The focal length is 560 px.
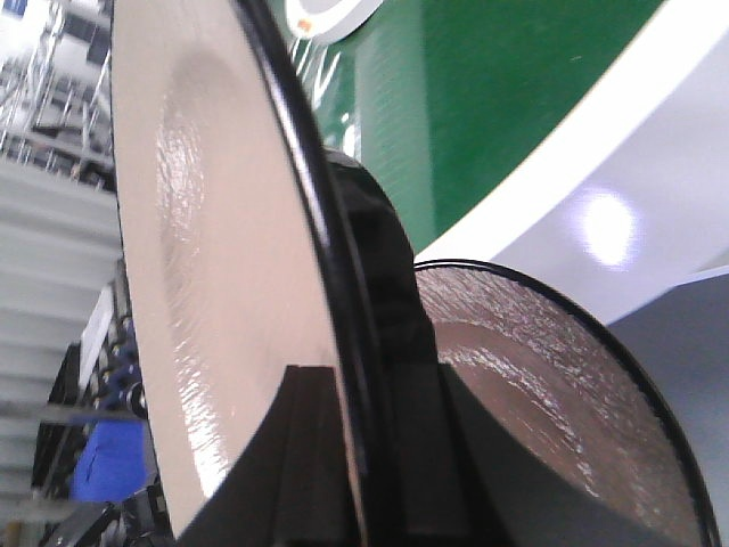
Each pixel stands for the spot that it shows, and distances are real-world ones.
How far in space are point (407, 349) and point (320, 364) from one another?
0.126 feet

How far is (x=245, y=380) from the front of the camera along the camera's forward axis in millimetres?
201

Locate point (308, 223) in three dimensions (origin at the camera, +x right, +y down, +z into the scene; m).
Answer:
(-0.009, -0.005, 0.092)

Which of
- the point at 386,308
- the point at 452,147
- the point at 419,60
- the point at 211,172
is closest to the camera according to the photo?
the point at 386,308

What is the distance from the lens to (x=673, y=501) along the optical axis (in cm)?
19.3

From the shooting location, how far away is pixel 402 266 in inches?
4.96

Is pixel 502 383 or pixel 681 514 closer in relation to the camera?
pixel 681 514

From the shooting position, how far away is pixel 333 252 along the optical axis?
0.090m

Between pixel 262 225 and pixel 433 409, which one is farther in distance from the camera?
pixel 262 225

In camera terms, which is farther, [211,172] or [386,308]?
[211,172]

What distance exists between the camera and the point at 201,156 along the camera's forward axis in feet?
0.631

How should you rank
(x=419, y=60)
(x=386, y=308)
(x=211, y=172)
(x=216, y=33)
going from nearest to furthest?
(x=386, y=308) → (x=216, y=33) → (x=211, y=172) → (x=419, y=60)

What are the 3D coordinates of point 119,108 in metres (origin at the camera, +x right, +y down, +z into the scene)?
(-0.100, -0.059, 0.230)

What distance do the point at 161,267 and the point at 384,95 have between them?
65.4 cm

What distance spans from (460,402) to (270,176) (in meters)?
0.083

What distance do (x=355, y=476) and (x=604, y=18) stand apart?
564mm

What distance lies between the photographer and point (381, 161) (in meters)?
0.775

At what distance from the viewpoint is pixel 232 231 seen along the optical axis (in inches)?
7.28

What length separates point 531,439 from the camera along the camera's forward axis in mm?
251

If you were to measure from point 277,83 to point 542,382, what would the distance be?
0.631 feet

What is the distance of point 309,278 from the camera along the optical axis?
5.53 inches

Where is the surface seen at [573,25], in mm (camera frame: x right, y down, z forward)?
(205, -226, 562)

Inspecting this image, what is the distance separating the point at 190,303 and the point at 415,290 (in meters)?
0.128
